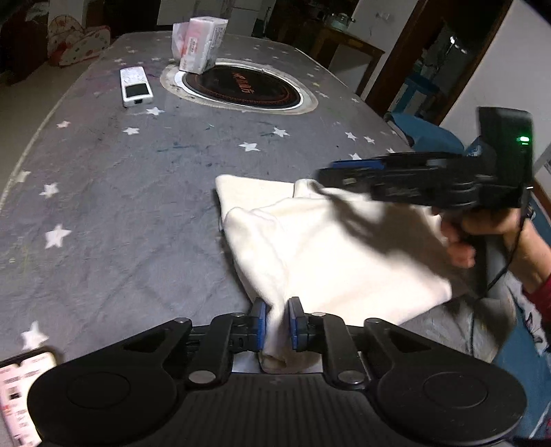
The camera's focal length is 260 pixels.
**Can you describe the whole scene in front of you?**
A table covered with a grey star-print cloth has a crumpled white cloth lying on it, right by your black gripper. A hand-held black device comes in from the right, and a white remote and a round black disc sit further back on the table. Chairs and other furniture are visible beyond the table.

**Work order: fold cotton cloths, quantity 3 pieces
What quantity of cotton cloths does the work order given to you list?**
The work order lists 3 pieces.

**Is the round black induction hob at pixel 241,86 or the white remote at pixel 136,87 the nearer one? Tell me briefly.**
the white remote

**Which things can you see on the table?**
Crumpled cloth, remote, round black disc, pink and white packages, star-print tablecloth.

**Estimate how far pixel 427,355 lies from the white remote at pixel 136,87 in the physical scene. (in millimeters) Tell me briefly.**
Straight line: 449mm.

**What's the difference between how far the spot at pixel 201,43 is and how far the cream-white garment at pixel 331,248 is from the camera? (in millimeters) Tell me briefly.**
About 145mm further away.

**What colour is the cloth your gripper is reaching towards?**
Off-white.

